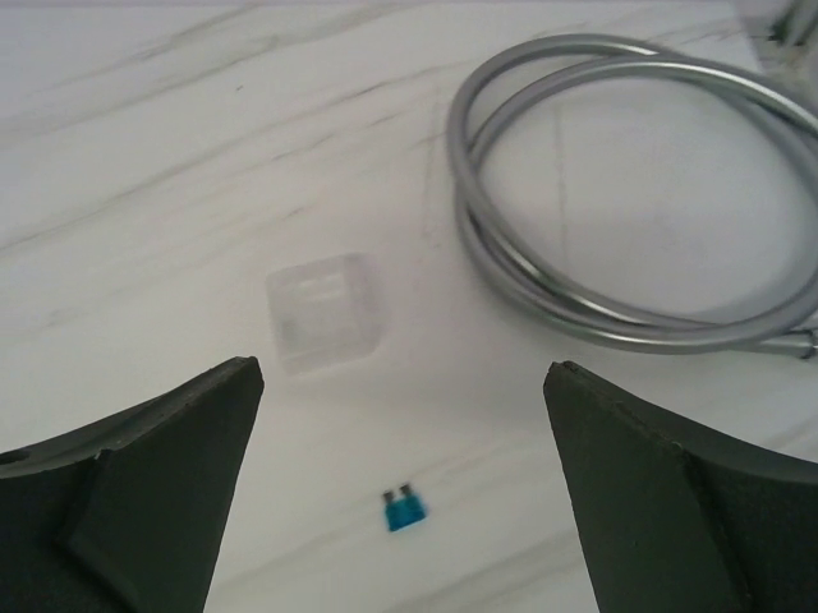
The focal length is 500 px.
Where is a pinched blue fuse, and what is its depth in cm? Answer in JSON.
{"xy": [404, 511], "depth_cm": 24.8}
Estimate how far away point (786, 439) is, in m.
0.262
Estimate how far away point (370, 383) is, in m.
0.280
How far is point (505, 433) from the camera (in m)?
0.266
